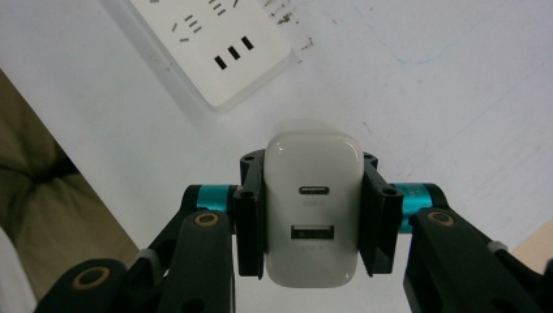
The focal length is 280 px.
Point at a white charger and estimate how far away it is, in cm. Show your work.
Location: (313, 155)
Edges: (266, 204), (359, 204)
Size in the image = 359 - 266 = 93 px
Actual size ≈ 2.9 cm
Distance = focal length × actual size / size in the image = 280 × 2.9 / 93 = 8.7 cm
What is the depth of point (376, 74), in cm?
27.1
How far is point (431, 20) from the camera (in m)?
0.275
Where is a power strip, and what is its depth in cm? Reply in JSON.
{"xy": [219, 35], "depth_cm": 23.7}
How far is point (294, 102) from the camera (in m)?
0.267
